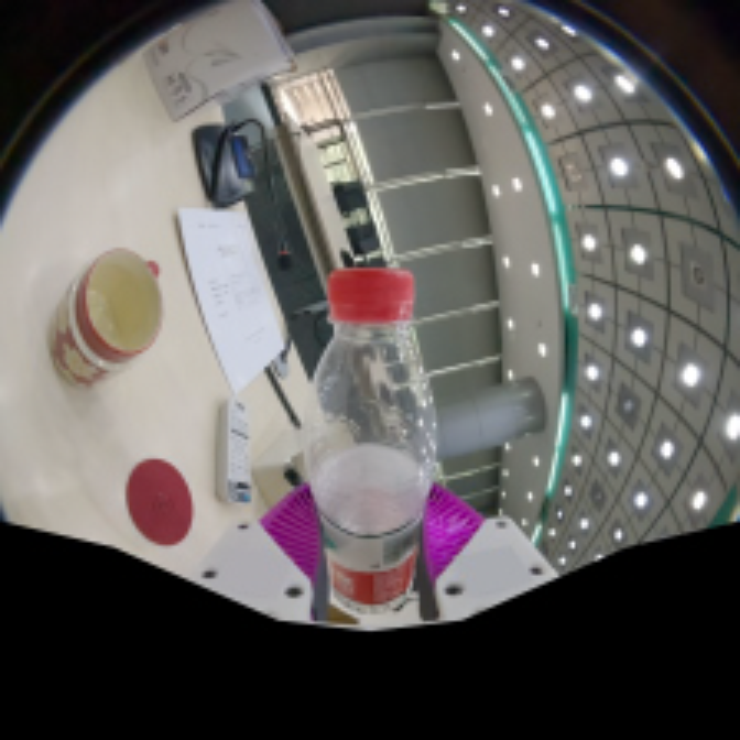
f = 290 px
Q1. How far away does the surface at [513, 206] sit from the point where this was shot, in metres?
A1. 3.299

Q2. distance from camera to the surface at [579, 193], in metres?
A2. 1.776

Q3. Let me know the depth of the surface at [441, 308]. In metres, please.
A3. 5.343

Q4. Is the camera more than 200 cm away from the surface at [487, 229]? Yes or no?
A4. Yes

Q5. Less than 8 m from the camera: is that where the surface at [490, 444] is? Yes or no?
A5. Yes

